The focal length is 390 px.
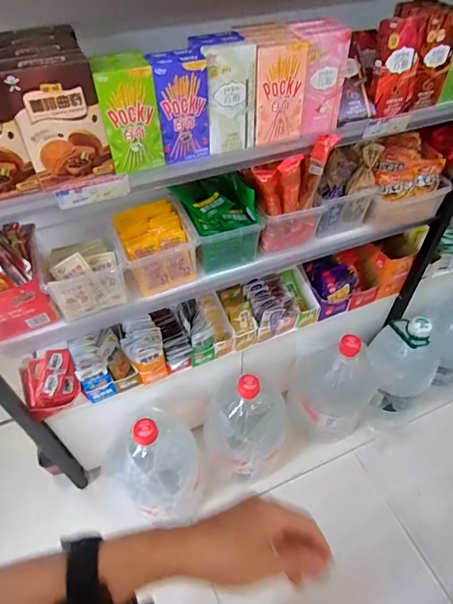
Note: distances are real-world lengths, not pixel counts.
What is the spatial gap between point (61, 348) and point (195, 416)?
488mm

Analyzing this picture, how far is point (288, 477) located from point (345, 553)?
0.27 m

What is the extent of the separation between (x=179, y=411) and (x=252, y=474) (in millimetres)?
307

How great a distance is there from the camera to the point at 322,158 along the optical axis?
0.74 metres

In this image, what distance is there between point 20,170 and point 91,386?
0.58 m

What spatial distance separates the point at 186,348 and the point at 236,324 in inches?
6.50

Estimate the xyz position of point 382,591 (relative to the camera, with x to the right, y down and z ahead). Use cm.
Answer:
(45.9, 84.9, 115.5)

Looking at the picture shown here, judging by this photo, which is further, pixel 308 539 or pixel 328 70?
pixel 328 70

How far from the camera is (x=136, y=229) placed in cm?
85.9

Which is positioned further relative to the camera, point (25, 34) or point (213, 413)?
point (213, 413)

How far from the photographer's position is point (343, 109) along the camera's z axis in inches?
28.60

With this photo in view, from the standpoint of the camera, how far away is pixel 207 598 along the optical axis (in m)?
1.14

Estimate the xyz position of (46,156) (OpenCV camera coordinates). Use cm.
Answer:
(-26.4, -21.4, 57.8)

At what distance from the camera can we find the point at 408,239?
4.003 feet

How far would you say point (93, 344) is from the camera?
3.250ft

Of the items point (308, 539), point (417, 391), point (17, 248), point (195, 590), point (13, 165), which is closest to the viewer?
point (308, 539)

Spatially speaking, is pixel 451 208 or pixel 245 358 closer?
pixel 451 208

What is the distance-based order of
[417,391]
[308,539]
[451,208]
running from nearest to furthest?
[308,539] → [451,208] → [417,391]

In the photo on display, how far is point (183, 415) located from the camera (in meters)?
1.32

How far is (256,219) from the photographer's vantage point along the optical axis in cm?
84.5

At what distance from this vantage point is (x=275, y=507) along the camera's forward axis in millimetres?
332

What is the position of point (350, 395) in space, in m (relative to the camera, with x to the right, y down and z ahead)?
(0.375, 0.284, 1.194)

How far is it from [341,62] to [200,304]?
0.69m
